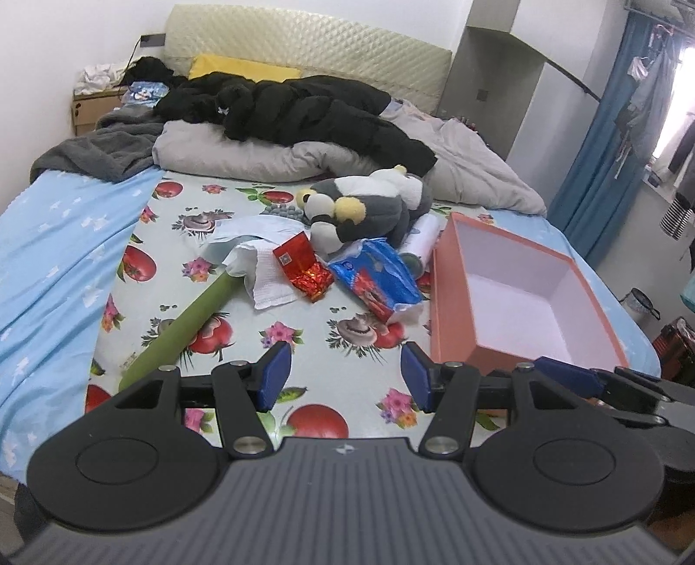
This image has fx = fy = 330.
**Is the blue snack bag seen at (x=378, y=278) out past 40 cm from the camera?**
Yep

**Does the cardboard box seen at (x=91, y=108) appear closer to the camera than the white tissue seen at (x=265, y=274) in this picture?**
Nope

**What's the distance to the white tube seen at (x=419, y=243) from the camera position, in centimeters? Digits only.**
58.8

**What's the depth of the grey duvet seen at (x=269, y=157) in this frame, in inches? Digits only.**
29.2

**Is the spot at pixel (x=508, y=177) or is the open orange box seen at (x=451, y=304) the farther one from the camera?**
spot at pixel (x=508, y=177)

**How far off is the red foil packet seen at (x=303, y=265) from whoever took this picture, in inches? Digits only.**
19.2

